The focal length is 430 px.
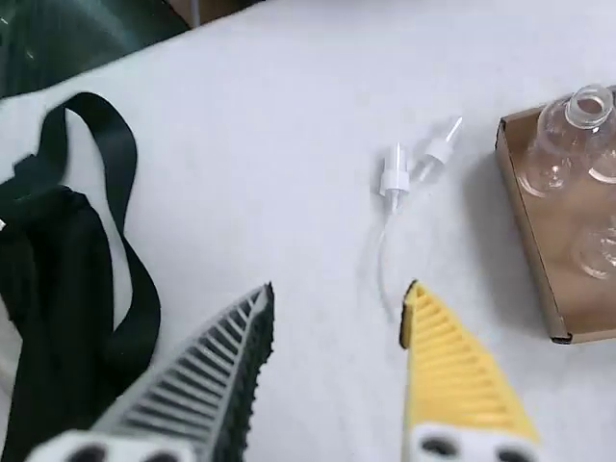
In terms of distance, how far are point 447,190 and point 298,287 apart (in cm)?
14.6

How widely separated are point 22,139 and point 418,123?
0.461m

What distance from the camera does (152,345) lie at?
15.44 inches

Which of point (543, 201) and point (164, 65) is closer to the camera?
point (543, 201)

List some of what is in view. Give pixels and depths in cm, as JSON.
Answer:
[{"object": "black strap", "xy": [68, 242], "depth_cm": 43.6}]

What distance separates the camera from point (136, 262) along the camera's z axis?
428 millimetres

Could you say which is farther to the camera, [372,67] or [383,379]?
[372,67]

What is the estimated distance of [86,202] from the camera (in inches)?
18.29

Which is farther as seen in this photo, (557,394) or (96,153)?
(96,153)

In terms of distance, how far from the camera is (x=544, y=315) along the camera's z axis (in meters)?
0.307

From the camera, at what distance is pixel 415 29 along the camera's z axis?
0.410 m

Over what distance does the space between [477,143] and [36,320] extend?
1.432 feet

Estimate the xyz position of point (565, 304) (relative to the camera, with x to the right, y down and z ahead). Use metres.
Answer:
(0.179, 0.051, 0.305)

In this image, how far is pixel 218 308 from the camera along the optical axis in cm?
38.4

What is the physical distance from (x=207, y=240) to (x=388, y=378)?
0.664 ft

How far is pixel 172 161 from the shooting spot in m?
0.446

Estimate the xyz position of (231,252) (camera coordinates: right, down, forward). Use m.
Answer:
(-0.071, 0.019, 0.396)

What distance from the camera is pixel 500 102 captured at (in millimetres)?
364
